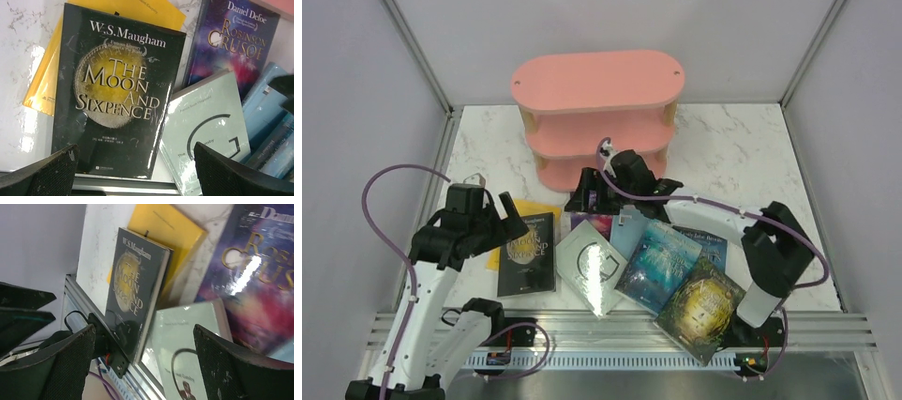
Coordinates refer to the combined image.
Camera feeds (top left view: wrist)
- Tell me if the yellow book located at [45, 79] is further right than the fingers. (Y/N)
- N
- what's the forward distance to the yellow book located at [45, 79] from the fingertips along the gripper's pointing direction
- 4.7 inches
